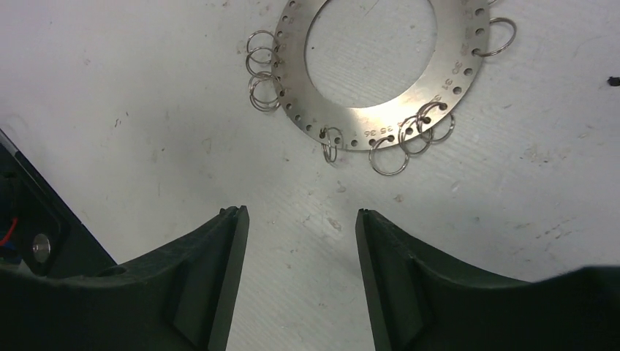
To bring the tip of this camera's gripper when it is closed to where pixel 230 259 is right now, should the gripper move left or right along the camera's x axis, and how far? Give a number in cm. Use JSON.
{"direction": "left", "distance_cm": 2.6}

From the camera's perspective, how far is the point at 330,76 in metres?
0.214

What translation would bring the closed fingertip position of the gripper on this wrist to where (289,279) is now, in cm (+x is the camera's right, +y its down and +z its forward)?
(-1.0, 5.4, 7.1)

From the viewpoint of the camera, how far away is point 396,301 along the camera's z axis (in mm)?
87

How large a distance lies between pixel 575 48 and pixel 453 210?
10.3cm

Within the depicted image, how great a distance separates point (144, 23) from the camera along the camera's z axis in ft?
0.955

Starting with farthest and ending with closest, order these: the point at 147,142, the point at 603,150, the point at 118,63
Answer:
the point at 118,63 > the point at 147,142 > the point at 603,150

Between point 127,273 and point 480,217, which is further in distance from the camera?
point 480,217

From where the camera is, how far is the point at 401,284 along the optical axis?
83 mm

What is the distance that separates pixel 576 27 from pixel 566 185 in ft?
0.267

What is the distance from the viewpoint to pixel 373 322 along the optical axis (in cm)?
11.5

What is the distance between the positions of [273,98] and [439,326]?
0.648ft

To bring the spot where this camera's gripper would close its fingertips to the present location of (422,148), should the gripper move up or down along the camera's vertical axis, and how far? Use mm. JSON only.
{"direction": "up", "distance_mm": 34}

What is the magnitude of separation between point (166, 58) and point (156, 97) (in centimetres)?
3.6

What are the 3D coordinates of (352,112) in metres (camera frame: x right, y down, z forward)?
(0.029, -0.040, 0.205)

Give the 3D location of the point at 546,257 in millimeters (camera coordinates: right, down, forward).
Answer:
(123, 43, 162)

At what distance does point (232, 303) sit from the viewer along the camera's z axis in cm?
12.4

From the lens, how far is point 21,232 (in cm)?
34.5

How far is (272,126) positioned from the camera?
231 mm

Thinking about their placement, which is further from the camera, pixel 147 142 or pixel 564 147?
pixel 147 142

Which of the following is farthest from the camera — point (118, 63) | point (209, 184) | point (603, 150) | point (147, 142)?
point (118, 63)

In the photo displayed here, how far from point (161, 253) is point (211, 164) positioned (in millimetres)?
169

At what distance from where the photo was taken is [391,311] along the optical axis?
3.65 inches

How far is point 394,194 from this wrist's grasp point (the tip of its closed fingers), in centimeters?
7.2

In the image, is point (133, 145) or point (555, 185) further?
point (133, 145)

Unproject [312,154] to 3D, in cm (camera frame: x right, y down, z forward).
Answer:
(0.3, -1.4, 21.7)

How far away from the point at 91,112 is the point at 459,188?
13.47 inches
